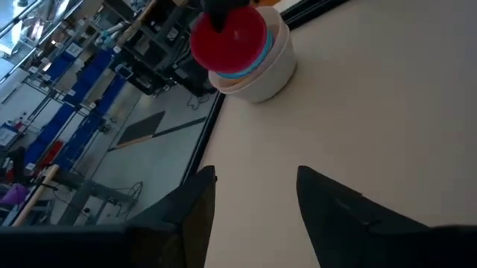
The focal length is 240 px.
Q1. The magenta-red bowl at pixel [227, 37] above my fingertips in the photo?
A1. Yes.

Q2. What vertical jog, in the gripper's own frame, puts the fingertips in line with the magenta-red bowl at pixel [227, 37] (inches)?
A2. Up 2.7 inches.

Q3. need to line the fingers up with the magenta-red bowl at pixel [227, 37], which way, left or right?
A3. Left.

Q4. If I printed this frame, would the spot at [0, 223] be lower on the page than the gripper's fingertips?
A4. Yes.

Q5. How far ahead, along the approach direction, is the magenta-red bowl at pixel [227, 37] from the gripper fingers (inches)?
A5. About 9.8 inches.

